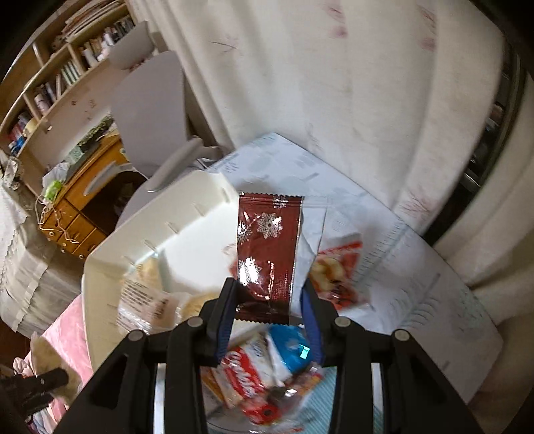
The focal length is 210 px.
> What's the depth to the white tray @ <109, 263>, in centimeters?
29.3 cm
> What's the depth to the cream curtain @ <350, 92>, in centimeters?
21.4 cm
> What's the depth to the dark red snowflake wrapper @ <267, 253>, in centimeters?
10.9 cm
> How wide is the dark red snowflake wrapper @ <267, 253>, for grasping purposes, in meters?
0.032 m
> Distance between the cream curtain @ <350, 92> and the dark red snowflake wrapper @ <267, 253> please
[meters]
0.250 m
